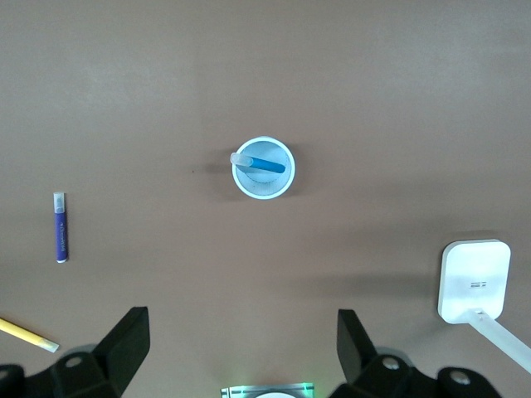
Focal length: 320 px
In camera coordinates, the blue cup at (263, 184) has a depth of 0.549 m.
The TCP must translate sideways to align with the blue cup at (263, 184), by 0.008 m to the right.
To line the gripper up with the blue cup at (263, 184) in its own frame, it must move 0.042 m up.
